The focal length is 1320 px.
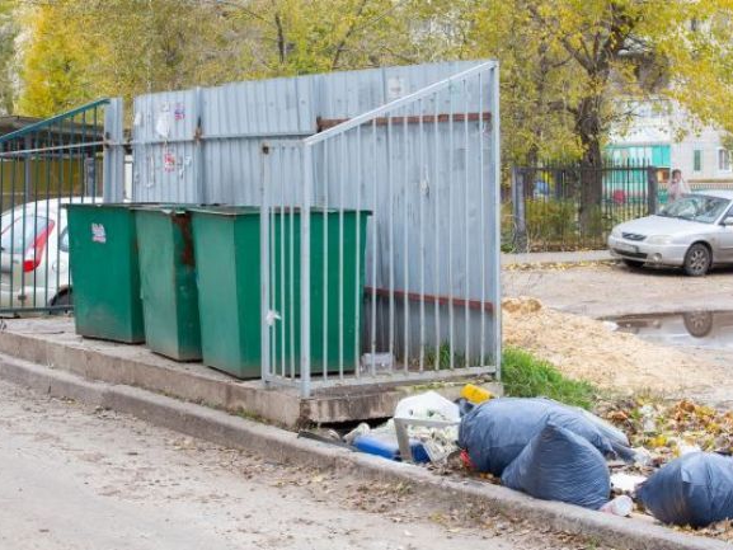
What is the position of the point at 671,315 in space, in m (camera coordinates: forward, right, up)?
(17.62, 4.06, -0.54)

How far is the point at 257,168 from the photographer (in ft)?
36.2

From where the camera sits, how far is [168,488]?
7.52 m

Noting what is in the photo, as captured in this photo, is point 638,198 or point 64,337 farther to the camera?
point 638,198

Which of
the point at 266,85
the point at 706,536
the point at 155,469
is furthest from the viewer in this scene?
the point at 266,85

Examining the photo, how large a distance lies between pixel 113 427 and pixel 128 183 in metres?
7.44

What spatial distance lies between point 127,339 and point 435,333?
333 cm

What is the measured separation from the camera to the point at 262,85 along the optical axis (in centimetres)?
1074

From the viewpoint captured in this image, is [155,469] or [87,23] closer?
[155,469]

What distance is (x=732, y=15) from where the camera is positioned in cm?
2984

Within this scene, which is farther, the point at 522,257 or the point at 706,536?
the point at 522,257

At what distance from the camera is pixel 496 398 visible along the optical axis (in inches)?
320

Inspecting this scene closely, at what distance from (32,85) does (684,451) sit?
124 ft

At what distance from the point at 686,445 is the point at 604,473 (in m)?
1.57

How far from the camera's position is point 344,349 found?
887 cm

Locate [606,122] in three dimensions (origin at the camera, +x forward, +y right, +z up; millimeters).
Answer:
(32102, 5821, 3696)

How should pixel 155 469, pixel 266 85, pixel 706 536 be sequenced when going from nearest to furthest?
pixel 706 536 < pixel 155 469 < pixel 266 85

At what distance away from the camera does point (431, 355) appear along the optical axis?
9180 millimetres

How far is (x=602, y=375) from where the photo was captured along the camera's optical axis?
10.9 m

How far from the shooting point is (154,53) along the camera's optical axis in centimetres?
2685

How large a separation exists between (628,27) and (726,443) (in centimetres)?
2216

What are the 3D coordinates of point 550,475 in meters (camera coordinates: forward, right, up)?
(6.60, 0.92, -1.00)

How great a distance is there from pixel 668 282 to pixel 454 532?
16317 mm
